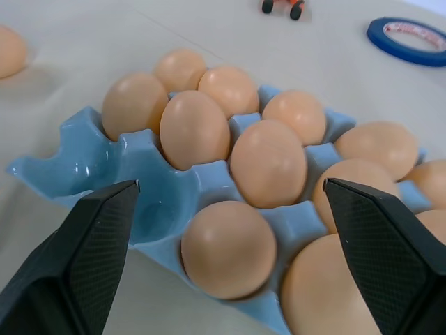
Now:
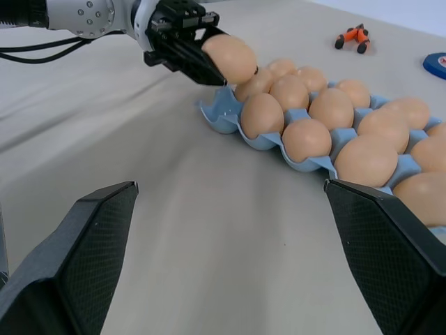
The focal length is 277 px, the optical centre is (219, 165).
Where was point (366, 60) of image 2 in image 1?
[302, 31]
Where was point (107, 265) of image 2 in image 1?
on the gripper
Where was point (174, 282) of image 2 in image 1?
out of view
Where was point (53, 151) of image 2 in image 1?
out of view
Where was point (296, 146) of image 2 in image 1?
[210, 274]
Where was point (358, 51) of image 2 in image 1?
[291, 16]
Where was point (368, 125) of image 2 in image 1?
hidden
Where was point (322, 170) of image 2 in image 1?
hidden
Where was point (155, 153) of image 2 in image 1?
out of view
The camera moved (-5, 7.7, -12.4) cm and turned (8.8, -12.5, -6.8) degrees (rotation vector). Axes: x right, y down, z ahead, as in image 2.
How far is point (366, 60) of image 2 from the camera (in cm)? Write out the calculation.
In image 1: (302, 31)
Lens distortion: small
With the camera's turn undone = (302, 31) rotated by (-8.8, 12.5, 6.8) degrees = (380, 84)
Parallax in y = 84 - 60 = 24 px
Pixels from centre = 84 - 165 = -81 px
Depth = (focal length × move down - pixels from centre × move ahead) / parallax = (277 × 7.7 - (-81) × (-12.4)) / 24 = (2132.9 - 1004.4) / 24 = 1128.5 / 24 = 47.0 cm
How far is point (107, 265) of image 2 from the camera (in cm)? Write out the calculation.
In image 1: it moves with the camera, so can't triangulate
Depth by eye ≈ 7.4 cm
